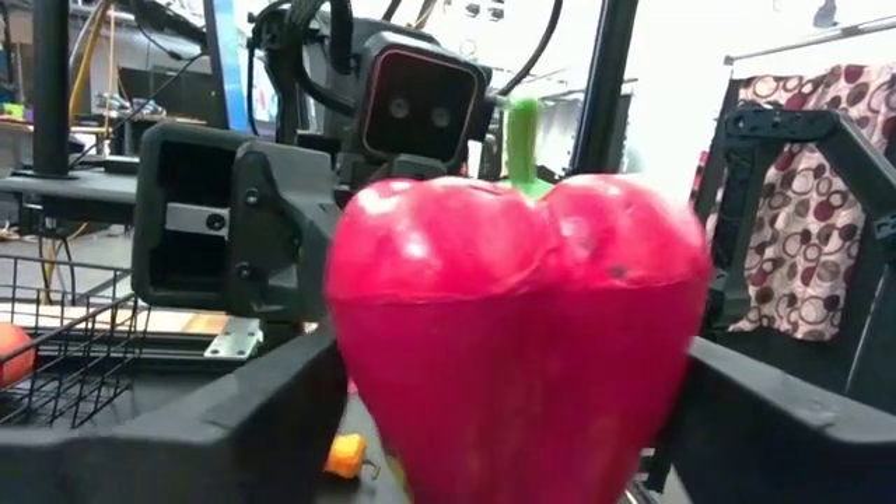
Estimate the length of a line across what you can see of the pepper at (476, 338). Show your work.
Physical size ≈ 6.1 cm
Endpoints: (336, 338), (692, 338)
Size in pixels = 692 - 336 = 356 px
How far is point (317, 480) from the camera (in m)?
0.086
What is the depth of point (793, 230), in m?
2.067
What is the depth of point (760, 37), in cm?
319.5
